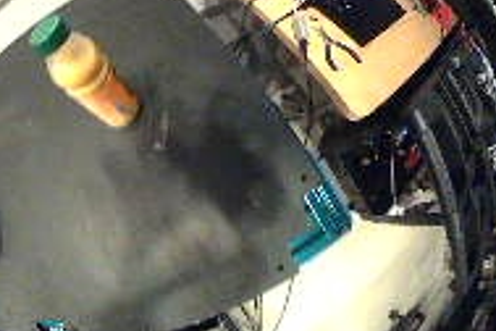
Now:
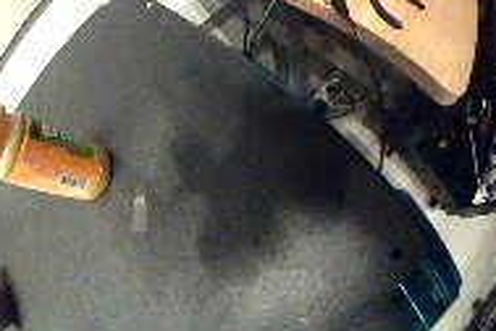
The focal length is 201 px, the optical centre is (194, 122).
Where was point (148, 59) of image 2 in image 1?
[172, 39]
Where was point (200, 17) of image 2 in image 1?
[199, 5]
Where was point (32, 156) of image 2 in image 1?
[111, 85]
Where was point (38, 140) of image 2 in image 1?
[115, 76]
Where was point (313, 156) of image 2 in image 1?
[265, 121]
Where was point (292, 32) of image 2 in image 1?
[269, 48]
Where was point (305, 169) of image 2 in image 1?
[260, 126]
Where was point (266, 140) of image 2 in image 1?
[243, 109]
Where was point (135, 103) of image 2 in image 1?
[160, 68]
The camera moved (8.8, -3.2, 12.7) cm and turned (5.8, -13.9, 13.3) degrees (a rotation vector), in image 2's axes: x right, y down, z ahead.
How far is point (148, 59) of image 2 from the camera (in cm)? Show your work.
Same point in image 1: (172, 39)
Lens distortion: small
With the camera's turn undone = (172, 39) rotated by (-5.8, 13.9, -13.3) degrees = (205, 64)
Shift in x = 205 - 148 = 57 px
Pixels from centre = 205 - 194 = 11 px
Depth = (focal length * move right - pixels from centre * move ahead) / shift = (201 * 8.8 - 11 * 12.7) / 57 = (1768.8 - 139.7) / 57 = 1629.1 / 57 = 28.6 cm
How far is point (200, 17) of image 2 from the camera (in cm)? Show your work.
Same point in image 1: (199, 5)
Lens distortion: too large to triangulate
Estimated depth ~ 75.5 cm
